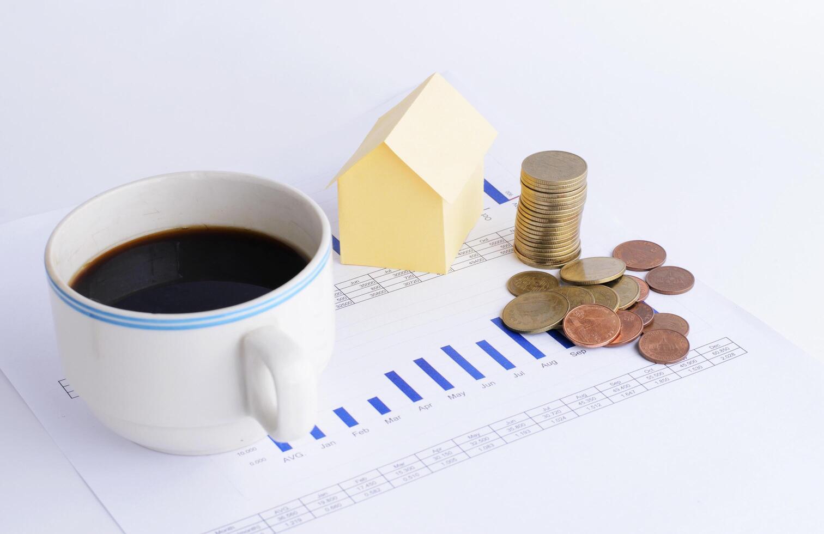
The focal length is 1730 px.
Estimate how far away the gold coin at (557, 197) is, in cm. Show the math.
Endpoints: (519, 196), (586, 195)
Actual size ≈ 2.3 cm
Size in the image = √((586 − 519)² + (196 − 195)²) = 67 px
Distance = focal length × actual size ÷ size in the image = 1730 × 2.3 ÷ 67 = 59.4 cm
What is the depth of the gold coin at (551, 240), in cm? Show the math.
Endpoints: (514, 239), (580, 241)
Actual size ≈ 2.3 cm
Size in the image = √((580 − 514)² + (241 − 239)²) = 66 px
Distance = focal length × actual size ÷ size in the image = 1730 × 2.3 ÷ 66 = 60.3 cm
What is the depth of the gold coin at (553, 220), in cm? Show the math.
Endpoints: (515, 216), (581, 220)
Actual size ≈ 2.3 cm
Size in the image = √((581 − 515)² + (220 − 216)²) = 66 px
Distance = focal length × actual size ÷ size in the image = 1730 × 2.3 ÷ 66 = 60.3 cm
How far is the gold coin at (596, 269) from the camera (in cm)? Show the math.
Endpoints: (559, 273), (626, 268)
Actual size ≈ 2.3 cm
Size in the image = √((626 − 559)² + (273 − 268)²) = 67 px
Distance = focal length × actual size ÷ size in the image = 1730 × 2.3 ÷ 67 = 59.4 cm
